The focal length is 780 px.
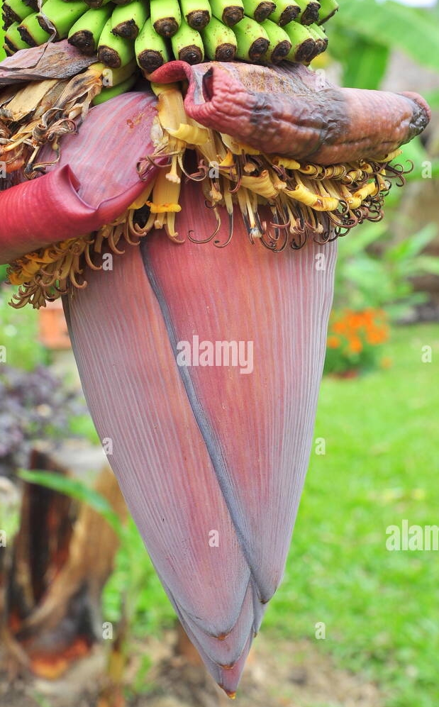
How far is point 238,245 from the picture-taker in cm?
28

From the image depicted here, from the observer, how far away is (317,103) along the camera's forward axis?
25 centimetres

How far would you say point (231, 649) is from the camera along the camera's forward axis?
0.98ft

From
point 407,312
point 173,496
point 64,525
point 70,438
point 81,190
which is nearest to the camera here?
point 81,190

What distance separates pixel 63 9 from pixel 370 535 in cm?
279

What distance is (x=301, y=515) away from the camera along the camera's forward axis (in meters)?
3.04

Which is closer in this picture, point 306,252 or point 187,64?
point 187,64

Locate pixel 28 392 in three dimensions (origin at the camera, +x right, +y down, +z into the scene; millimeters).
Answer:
(-928, 189, 3766)

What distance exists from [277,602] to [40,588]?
857 mm

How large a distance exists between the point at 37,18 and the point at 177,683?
199 cm

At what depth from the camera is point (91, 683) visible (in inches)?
78.5

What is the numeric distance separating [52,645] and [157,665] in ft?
1.13

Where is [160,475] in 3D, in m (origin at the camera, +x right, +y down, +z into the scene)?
(-0.02, 0.05, 0.29)

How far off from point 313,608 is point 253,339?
90.8 inches

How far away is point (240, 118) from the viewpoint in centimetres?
24

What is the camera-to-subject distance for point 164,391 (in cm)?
28

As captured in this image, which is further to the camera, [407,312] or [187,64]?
[407,312]

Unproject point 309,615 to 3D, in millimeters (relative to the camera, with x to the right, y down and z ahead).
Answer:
(281, 817, 2401)

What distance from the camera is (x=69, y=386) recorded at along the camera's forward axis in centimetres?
441

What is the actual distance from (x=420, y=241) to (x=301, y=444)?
203 inches

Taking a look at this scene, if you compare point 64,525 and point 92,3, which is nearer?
point 92,3

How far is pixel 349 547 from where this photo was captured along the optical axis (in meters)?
2.80

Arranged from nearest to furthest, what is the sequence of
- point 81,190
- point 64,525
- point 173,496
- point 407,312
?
point 81,190 < point 173,496 < point 64,525 < point 407,312
